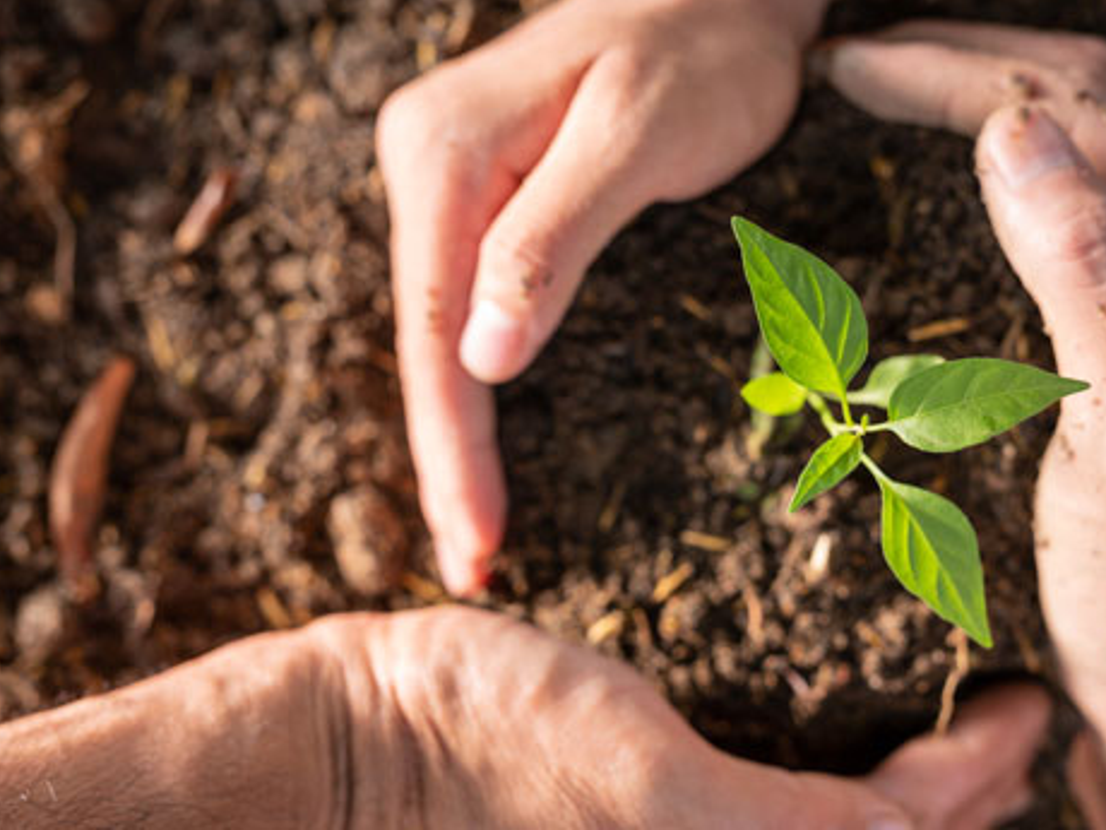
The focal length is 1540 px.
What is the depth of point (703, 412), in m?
0.31
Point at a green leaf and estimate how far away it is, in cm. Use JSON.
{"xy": [970, 402], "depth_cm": 22.7}
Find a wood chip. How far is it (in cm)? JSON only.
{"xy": [85, 477], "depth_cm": 34.5}
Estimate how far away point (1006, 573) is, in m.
0.30
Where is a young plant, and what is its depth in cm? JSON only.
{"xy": [907, 400], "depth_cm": 23.3}
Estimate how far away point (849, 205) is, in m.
0.31
